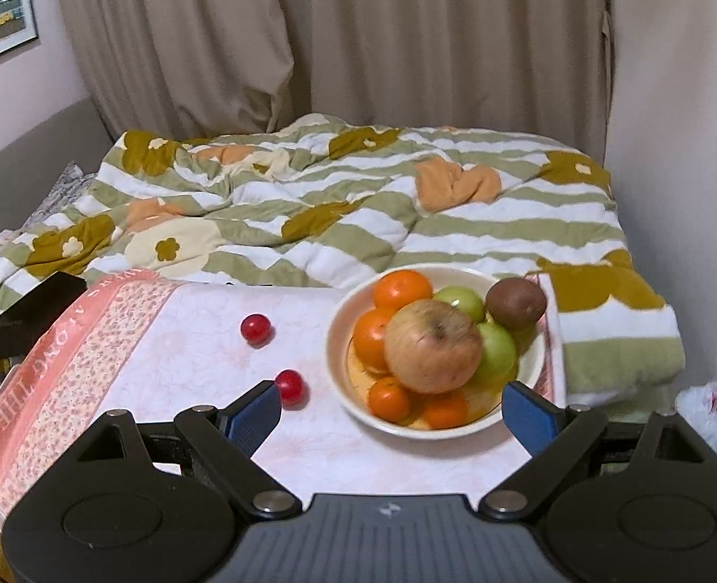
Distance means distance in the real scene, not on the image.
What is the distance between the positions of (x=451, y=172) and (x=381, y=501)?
3.168 ft

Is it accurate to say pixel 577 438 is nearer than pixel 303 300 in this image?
Yes

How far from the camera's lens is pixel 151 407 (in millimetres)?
365

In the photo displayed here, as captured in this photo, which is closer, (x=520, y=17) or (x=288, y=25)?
(x=520, y=17)

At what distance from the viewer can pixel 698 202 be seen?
23.29 inches

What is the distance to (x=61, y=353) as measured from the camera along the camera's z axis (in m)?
0.44

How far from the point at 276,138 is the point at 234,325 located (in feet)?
3.38

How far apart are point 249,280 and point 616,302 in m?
0.66

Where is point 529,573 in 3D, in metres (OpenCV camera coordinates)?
(0.022, 0.037, 0.039)

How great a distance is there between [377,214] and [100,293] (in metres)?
0.56

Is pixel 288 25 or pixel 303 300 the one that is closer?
pixel 303 300

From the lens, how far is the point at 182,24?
1.14 meters

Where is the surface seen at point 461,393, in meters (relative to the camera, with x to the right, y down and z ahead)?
(0.081, 0.081, 0.300)

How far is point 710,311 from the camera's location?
557 mm

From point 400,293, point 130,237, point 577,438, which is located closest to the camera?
point 577,438

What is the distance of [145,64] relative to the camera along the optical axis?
128.6 cm

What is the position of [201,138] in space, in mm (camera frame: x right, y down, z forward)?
(-664, -633, 1481)

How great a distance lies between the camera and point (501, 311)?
323 millimetres

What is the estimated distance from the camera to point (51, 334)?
0.46 meters

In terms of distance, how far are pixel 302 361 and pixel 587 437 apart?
1.102 ft

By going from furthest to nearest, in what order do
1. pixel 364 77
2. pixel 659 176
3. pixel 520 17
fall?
1. pixel 364 77
2. pixel 520 17
3. pixel 659 176

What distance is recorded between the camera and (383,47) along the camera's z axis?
1.22 metres

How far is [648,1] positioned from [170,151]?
4.824 ft
